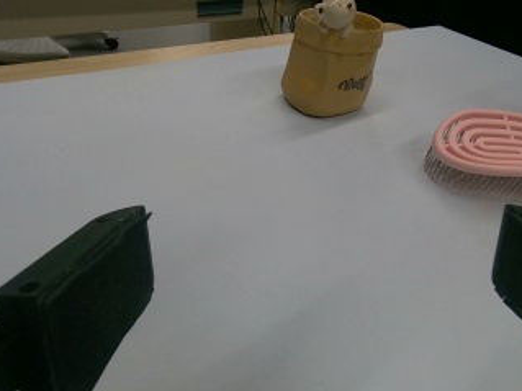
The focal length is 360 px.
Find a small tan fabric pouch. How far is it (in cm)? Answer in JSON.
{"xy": [333, 67], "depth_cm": 29.6}
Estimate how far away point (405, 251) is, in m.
0.21
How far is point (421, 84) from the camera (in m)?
0.42
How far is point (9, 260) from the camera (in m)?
0.18
